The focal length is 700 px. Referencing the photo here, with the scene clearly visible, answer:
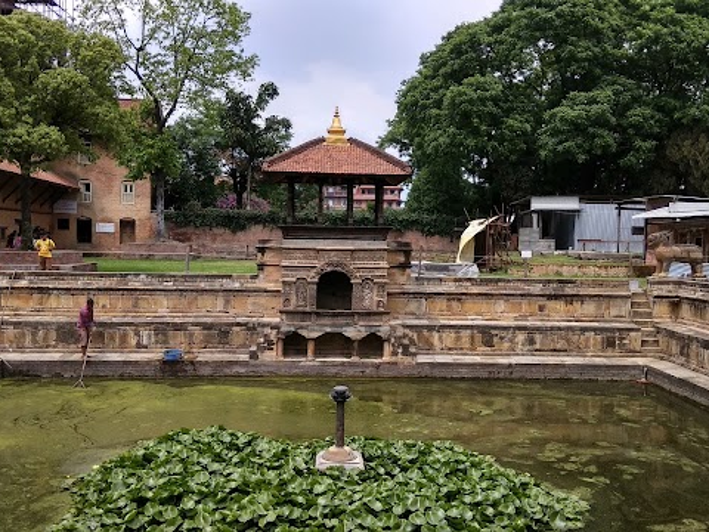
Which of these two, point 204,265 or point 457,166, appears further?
point 457,166

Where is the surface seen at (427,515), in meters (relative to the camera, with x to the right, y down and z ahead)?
(0.78, 2.65, 7.40)

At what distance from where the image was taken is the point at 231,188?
155ft

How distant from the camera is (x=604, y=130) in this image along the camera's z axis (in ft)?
107

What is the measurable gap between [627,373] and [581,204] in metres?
17.7

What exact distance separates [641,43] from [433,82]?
1032 cm

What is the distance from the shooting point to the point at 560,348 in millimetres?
17776

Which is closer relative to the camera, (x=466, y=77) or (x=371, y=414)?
(x=371, y=414)

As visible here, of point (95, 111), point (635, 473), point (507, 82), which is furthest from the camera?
point (507, 82)

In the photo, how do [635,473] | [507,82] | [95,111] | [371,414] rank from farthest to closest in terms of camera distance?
[507,82]
[95,111]
[371,414]
[635,473]

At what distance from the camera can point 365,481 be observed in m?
8.50

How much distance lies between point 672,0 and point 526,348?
25762 mm

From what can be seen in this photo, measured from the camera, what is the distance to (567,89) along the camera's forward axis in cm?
3595

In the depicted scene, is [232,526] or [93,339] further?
[93,339]

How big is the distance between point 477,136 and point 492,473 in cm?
2728

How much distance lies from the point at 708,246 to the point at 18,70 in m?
24.1

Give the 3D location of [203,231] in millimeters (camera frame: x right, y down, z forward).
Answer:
(-8448, -1939, 39014)

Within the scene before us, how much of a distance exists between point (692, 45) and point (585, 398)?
24.0m

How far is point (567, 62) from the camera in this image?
34799 millimetres

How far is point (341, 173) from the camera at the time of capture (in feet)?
60.5

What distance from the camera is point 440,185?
38384 mm

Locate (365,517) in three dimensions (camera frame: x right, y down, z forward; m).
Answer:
(0.12, 2.63, 7.26)

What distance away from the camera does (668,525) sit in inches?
339
